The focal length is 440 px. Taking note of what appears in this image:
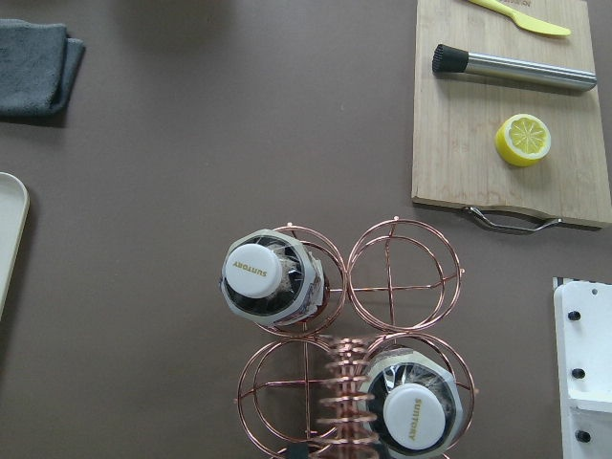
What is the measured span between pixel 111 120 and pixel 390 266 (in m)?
0.356

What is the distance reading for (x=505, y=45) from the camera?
1.930ft

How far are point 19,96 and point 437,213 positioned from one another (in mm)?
486

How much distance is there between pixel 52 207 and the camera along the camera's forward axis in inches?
18.50

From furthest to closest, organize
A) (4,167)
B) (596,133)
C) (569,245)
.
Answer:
1. (596,133)
2. (569,245)
3. (4,167)

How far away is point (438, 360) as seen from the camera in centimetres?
46.7

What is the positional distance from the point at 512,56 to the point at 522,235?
24.4 cm

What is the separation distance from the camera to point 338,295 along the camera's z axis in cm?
47.6

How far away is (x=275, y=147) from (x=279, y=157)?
1.3cm

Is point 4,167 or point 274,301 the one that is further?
point 4,167

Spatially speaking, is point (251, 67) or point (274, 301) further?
point (251, 67)

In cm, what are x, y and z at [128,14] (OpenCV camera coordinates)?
(-22.0, -26.9, 54.9)

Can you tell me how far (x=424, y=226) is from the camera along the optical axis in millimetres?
505

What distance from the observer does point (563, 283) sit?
507mm

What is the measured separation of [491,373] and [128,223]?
41.5 cm

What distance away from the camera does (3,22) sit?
0.513 meters

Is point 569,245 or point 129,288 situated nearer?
point 129,288

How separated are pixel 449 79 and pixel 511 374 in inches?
14.04

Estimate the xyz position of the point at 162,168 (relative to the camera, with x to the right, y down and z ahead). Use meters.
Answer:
(-0.161, -0.070, 0.496)

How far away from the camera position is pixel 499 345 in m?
0.478

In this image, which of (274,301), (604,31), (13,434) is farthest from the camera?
(604,31)

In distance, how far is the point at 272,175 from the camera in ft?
1.665

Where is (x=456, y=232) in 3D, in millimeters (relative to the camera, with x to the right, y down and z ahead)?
(172, 1, 511)
